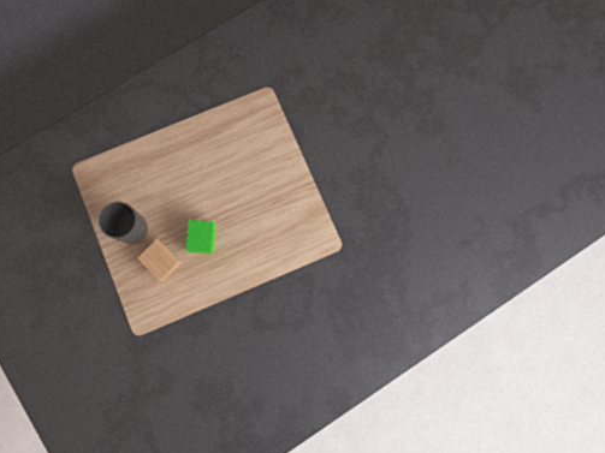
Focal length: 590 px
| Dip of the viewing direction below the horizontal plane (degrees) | 81° |
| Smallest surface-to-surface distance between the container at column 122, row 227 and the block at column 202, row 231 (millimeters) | 69 mm |
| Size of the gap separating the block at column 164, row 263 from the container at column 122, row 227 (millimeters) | 21 mm |
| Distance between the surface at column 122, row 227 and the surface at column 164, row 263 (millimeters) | 98 mm |
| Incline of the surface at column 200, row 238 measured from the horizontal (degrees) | 0° |
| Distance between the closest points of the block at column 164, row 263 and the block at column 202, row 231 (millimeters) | 18 mm |
